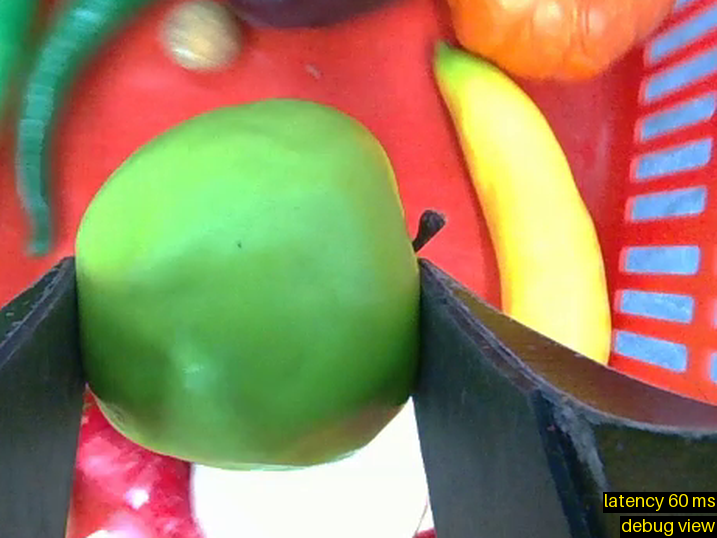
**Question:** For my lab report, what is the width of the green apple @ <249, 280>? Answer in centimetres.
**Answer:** 6.3 centimetres.

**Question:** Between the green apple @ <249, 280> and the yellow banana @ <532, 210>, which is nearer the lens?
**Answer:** The green apple.

